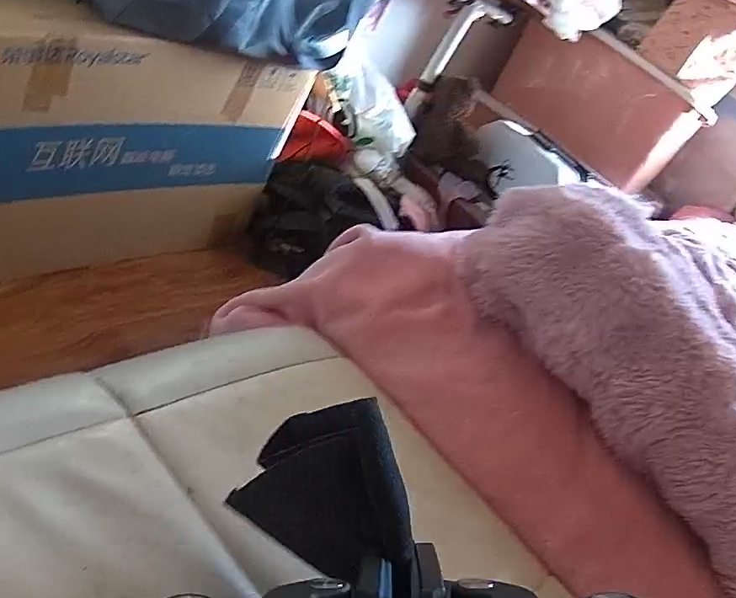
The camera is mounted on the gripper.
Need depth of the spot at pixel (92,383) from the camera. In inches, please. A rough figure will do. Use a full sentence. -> The z-distance from the camera to the spot at pixel (92,383) is 12 in.
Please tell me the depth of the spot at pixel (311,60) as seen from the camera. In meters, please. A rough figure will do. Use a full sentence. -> In camera coordinates, the spot at pixel (311,60) has a depth of 1.02 m.
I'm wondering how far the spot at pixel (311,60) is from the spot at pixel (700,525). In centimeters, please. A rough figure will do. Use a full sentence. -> Taking depth into account, the spot at pixel (700,525) and the spot at pixel (311,60) are 93 cm apart.
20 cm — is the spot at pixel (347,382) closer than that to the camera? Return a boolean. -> False
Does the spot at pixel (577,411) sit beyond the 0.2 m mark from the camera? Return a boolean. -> True
